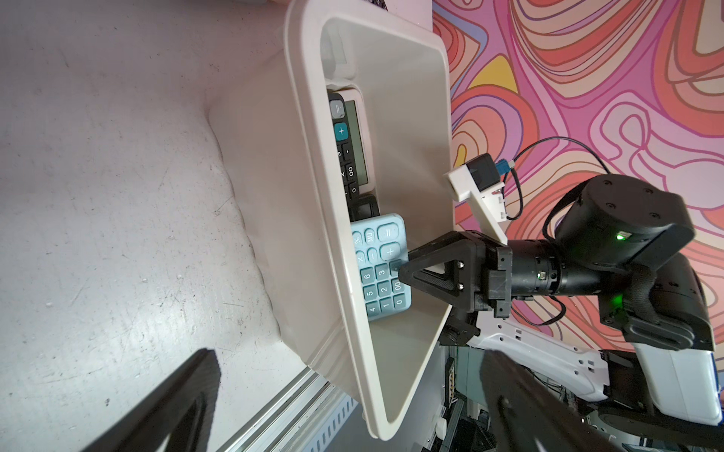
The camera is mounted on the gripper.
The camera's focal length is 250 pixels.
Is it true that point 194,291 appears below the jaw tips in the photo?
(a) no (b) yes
(a) no
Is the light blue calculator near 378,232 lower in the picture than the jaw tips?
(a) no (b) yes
(a) no
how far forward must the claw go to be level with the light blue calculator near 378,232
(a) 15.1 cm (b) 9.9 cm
(a) 15.1 cm
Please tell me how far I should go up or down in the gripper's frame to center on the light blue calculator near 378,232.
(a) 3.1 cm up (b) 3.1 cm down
(b) 3.1 cm down
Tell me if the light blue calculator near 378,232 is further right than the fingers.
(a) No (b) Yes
(b) Yes
